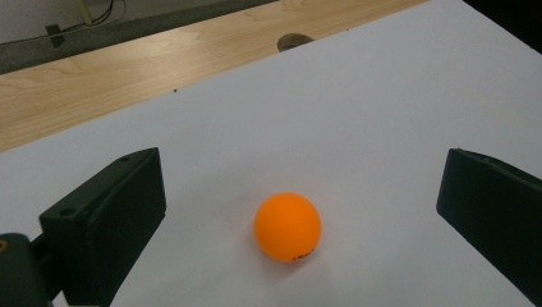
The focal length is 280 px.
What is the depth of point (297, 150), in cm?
21.9
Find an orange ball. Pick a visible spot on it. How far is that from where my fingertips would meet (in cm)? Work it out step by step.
Where the fingertips would meet: pixel (295, 158), depth ≈ 11.2 cm
Orange ball: pixel (288, 227), depth ≈ 15.2 cm
Forward = object depth − fingertip depth = 15.2 − 11.2 = 4.0 cm
Right of the fingertips ≈ 0.0 cm
Down from the fingertips ≈ 3.8 cm
Distance = √(forward² + right² + down²) = √(4.0² + 0.0² + 3.8²) = 5.5 cm
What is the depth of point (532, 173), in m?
0.23
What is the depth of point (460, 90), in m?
0.28
